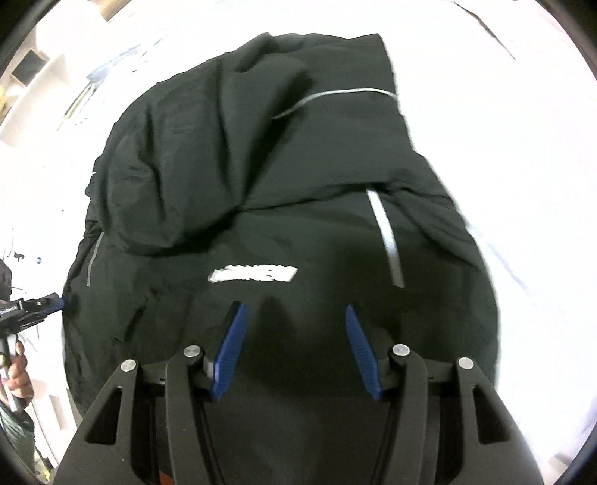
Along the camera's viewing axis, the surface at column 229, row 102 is 161 millimeters out.
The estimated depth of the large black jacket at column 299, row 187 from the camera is 159 millimeters.
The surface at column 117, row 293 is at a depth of 191 millimeters.
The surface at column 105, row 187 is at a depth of 164 millimeters.
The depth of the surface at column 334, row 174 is 155 millimeters.
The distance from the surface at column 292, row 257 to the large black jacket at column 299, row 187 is 50 millimeters.
